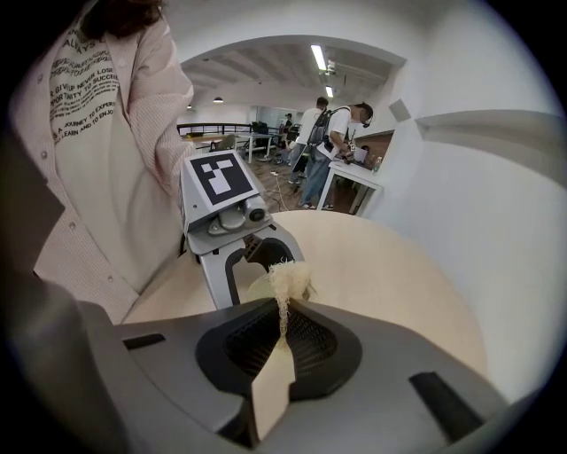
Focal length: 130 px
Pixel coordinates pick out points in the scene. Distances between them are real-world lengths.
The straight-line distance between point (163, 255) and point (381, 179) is 1744 millimetres.
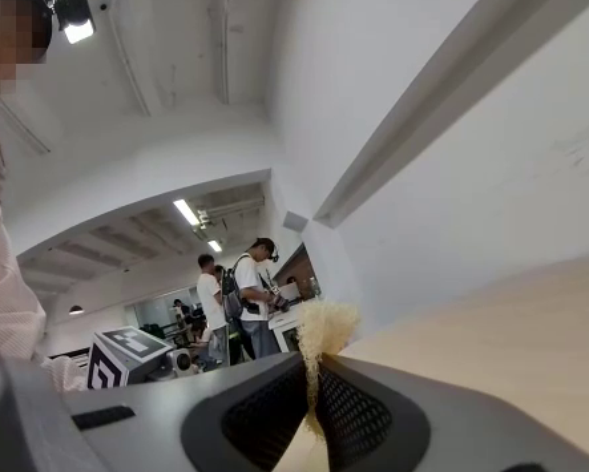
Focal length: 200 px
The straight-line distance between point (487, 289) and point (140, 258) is 5717 millimetres.
